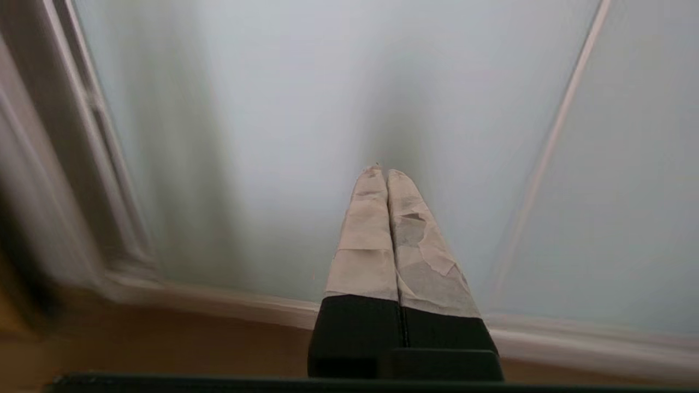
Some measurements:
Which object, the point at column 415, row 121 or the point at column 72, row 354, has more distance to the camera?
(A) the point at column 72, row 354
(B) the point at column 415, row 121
(A)
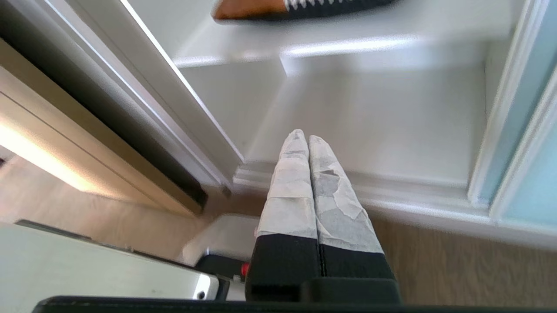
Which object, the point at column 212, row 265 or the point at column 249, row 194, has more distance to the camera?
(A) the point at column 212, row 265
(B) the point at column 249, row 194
(B)
